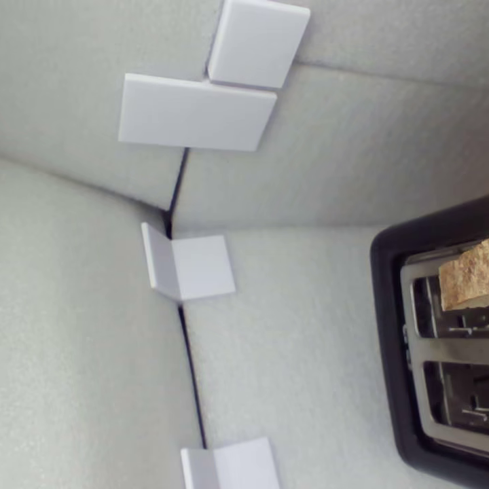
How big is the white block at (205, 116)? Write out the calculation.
Physical size ≈ 12.7 cm
Edges: (122, 107), (265, 123)
Size in pixels = √((265 - 122)² + (123 - 107)²) = 144 px
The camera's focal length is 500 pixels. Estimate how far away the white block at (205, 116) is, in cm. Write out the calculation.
Distance from the camera = focal length · physical size / size in pixels = 500 · 12.7 / 144 = 44.1 cm
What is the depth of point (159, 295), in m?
0.525
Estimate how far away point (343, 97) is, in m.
0.486
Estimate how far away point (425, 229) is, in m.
0.477
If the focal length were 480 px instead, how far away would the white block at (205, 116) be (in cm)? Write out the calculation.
Distance from the camera = focal length · physical size / size in pixels = 480 · 12.7 / 144 = 42.3 cm
